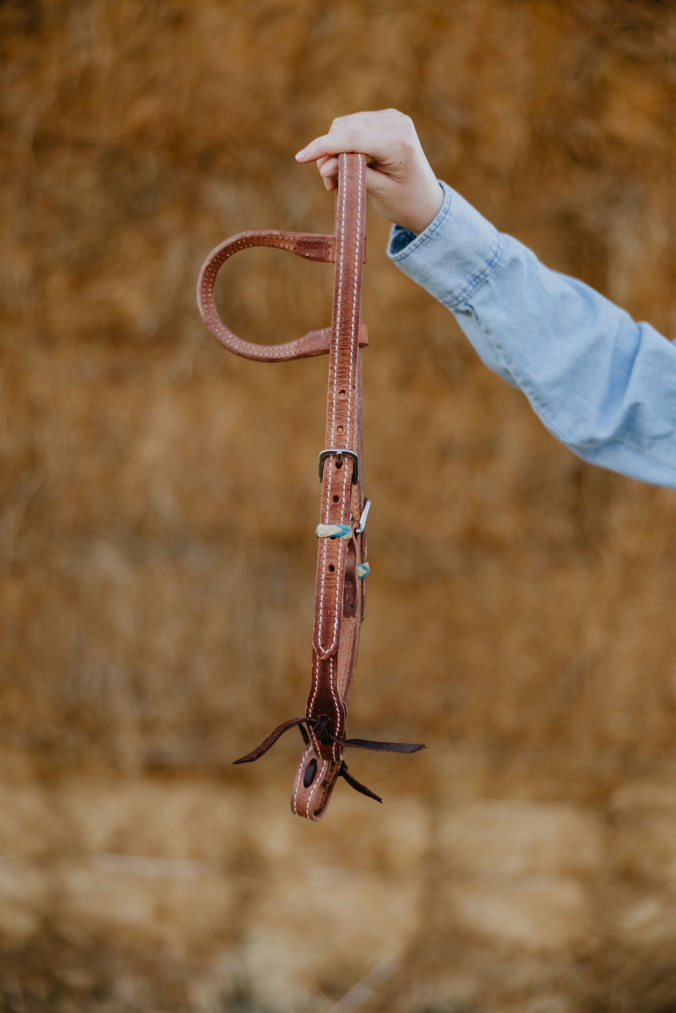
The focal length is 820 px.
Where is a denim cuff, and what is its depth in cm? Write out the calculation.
Location: (449, 251)
Edges: (408, 276), (493, 226)
Apparent span = sqrt((493 - 408)^2 + (276 - 226)^2) = 99 px
Actual span: about 7.5 cm
Distance = focal length * actual span / apparent span = 820 * 7.5 / 99 = 62.1 cm
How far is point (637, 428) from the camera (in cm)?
66.5
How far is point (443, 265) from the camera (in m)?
0.624
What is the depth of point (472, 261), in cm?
62.0
